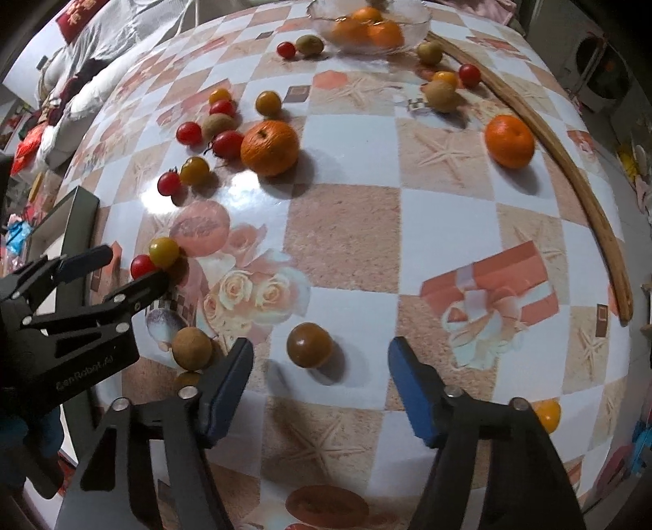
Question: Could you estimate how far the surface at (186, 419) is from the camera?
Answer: It's roughly 2.4 in from the lens.

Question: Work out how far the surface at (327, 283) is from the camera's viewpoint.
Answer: About 5.3 in from the camera.

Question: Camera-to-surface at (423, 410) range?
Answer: It's roughly 2.8 in from the lens.

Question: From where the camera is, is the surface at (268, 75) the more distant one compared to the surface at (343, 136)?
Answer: yes

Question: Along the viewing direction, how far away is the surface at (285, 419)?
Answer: Depth: 4.9 in.

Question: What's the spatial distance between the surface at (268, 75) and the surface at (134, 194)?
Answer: ~6.6 in

